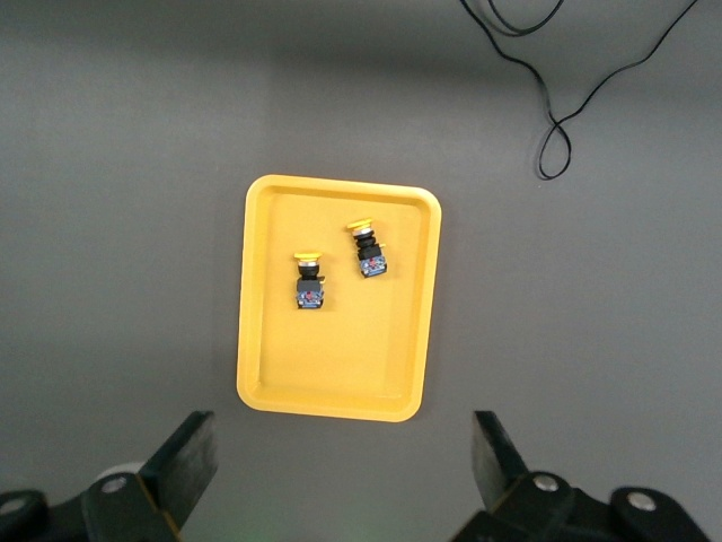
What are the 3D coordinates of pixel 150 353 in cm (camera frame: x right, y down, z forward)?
(-32.0, 12.2, 65.0)

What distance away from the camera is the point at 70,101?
0.608 meters

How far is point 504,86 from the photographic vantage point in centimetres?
59.7

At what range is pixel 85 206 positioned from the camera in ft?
2.052

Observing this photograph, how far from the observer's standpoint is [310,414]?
0.634 m

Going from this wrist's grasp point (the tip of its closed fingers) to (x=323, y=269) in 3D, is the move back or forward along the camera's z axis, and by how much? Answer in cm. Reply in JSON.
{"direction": "forward", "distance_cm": 46.4}

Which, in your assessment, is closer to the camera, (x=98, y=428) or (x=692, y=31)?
(x=692, y=31)

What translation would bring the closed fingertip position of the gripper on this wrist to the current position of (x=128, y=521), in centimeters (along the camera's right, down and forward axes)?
(-3.7, -0.9, -7.6)

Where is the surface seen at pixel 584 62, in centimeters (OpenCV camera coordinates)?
(30.2, -28.7, 59.2)

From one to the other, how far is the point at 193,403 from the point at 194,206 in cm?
29.6

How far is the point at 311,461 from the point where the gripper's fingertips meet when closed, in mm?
557

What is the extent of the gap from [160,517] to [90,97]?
2.263ft

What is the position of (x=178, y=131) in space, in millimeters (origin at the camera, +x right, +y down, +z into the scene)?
(-261, -198, 611)

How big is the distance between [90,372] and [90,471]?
0.529 ft

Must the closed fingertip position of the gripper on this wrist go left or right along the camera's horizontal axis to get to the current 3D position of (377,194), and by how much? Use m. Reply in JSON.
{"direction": "right", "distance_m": 0.029}

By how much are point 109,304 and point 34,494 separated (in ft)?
2.031

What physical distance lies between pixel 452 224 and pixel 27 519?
1.891 ft

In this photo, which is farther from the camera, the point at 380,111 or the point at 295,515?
the point at 295,515

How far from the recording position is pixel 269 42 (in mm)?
595

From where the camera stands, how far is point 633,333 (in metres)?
0.635

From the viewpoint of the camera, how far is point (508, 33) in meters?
0.589

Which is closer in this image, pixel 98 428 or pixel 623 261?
pixel 623 261

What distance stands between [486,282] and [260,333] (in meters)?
0.337

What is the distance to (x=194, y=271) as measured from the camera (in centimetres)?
63.5

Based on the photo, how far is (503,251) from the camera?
2.046ft
